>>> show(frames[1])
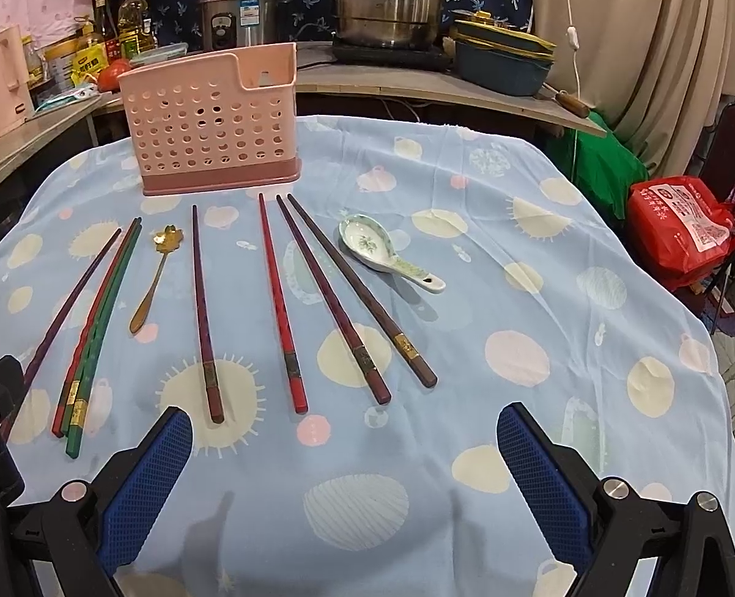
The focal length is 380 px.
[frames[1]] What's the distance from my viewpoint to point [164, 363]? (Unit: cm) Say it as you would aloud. Twenty-two centimetres
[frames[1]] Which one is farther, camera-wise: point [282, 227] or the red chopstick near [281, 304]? Point [282, 227]
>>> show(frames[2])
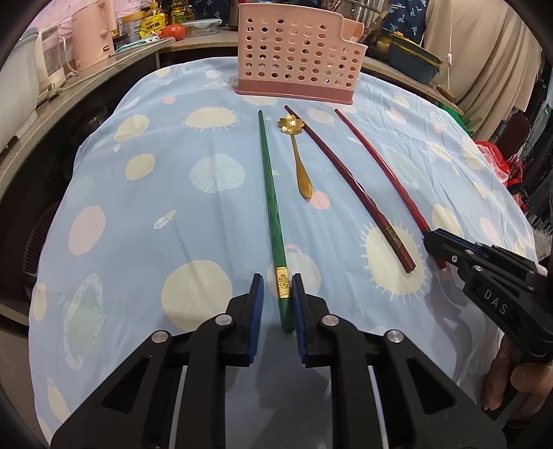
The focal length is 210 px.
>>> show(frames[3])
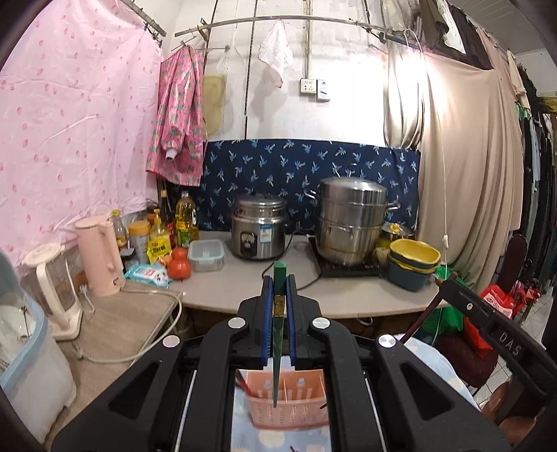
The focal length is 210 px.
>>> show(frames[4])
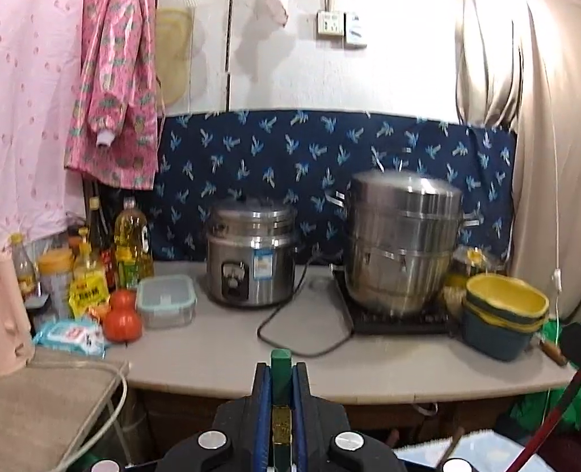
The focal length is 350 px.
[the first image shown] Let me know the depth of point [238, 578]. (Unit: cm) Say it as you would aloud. Thirteen centimetres
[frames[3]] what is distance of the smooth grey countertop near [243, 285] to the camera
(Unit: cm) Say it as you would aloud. Seventy-two centimetres
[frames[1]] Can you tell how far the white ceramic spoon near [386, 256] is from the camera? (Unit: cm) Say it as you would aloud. Twenty-nine centimetres
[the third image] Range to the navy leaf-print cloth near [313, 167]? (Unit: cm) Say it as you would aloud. One hundred four centimetres
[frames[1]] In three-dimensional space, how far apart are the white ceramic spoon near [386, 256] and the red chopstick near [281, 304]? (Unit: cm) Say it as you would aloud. Nine centimetres
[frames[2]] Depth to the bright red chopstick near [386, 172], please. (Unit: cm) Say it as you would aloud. Twenty centimetres
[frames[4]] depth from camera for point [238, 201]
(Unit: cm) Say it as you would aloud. Ninety-one centimetres
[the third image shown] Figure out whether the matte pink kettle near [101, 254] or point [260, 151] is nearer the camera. The matte pink kettle near [101, 254]
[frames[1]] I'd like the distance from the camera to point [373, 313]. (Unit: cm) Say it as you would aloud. Twenty-six centimetres
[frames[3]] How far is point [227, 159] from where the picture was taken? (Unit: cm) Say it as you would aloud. One hundred four centimetres
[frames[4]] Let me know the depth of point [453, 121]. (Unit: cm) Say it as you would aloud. One hundred twelve centimetres
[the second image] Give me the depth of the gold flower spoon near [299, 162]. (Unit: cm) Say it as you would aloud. Nineteen centimetres
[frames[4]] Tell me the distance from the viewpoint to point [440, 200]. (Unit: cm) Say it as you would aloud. Seventy centimetres
